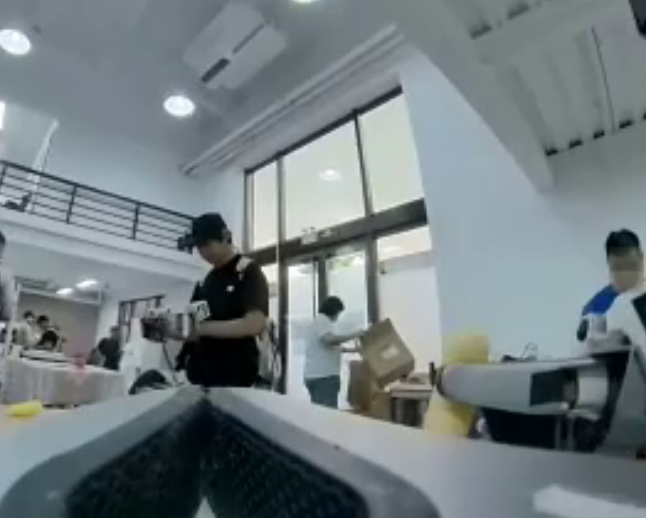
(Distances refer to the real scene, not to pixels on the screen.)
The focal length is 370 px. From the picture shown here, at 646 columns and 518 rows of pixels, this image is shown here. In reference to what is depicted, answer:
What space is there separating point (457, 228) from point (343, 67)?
2.675m

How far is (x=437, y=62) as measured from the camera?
1.884 m

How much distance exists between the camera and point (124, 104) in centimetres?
573.6

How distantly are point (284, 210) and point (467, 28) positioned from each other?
14.757 ft

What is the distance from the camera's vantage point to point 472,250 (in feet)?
12.922

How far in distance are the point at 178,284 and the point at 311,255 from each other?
300.8 cm

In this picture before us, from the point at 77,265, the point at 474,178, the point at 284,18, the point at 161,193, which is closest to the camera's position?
the point at 474,178

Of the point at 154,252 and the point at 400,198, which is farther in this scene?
the point at 154,252

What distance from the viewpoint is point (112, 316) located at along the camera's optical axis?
645.4cm

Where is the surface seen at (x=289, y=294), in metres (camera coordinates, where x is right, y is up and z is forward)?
(-0.492, -0.552, 5.772)

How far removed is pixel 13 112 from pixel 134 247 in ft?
11.757

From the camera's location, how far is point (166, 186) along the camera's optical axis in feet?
22.063

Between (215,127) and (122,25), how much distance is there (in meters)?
2.672

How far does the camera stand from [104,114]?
5822mm

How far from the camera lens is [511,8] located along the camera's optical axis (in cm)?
178.6

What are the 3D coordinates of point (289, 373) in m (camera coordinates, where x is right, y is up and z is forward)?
(-0.433, -1.676, 5.448)

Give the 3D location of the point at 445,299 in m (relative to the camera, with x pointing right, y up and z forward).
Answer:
(1.263, -0.426, 4.019)

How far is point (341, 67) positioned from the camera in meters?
4.897

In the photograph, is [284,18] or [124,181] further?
[124,181]

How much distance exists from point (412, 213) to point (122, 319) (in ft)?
18.402

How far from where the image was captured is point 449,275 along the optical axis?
4.034 m

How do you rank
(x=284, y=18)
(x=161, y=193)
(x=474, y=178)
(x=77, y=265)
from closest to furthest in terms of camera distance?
1. (x=474, y=178)
2. (x=284, y=18)
3. (x=77, y=265)
4. (x=161, y=193)

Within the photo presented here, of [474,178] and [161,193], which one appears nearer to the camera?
[474,178]
